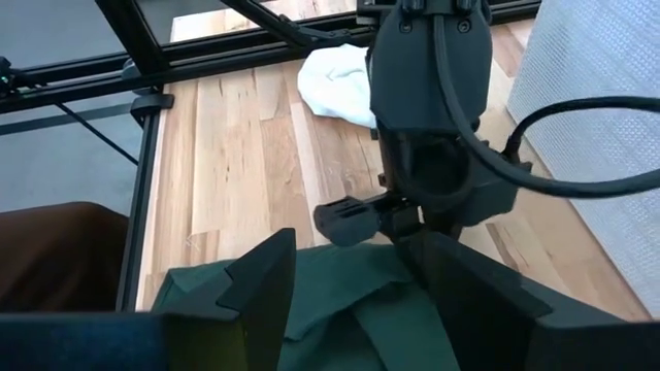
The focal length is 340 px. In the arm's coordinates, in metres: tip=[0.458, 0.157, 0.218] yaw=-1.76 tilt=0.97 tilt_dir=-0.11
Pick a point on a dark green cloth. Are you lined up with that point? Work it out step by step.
Dark green cloth: pixel (365, 324)
Going straight down, the gripper lands at: (372, 349)
Offset right in the image ≈ -0.005 m
Offset up in the image ≈ 0.020 m
Image right, in the arm's axes = (cos(yaw), sin(yaw)) = (cos(-1.76), sin(-1.76)) = (-0.188, -0.982)
Image up, in the arm's axes = (-sin(yaw), cos(yaw)) = (0.982, -0.188)
Move = offset right × image right + offset up × image up = -0.005 × (-0.188, -0.982) + 0.020 × (0.982, -0.188) = (0.021, 0.001) m
Target = tip + move = (0.458, 0.157) + (0.021, 0.001) = (0.479, 0.158) m
Length of the move = √(0.021² + 0.001²) = 0.021 m
Lined up (within 0.02 m)? 0.021 ≥ 0.02, so no
